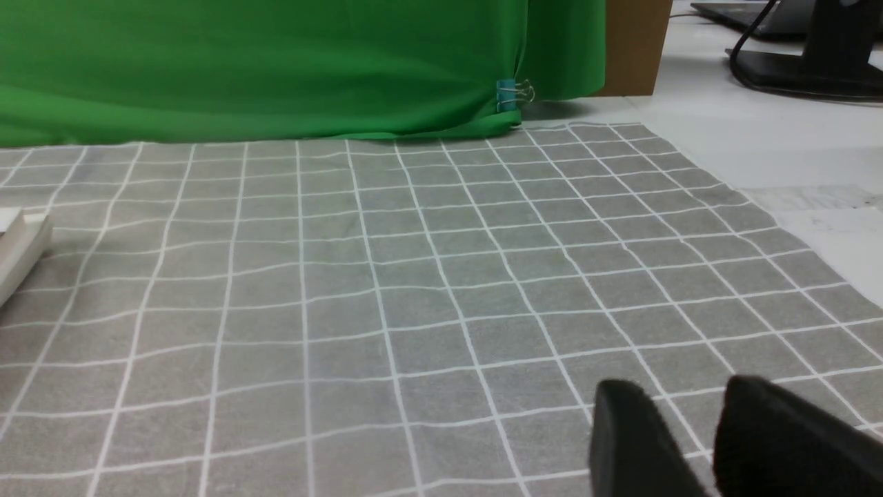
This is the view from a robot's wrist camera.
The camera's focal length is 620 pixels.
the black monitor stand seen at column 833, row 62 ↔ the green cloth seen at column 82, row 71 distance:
81 centimeters
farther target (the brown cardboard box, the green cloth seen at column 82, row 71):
the brown cardboard box
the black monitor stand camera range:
75 centimeters
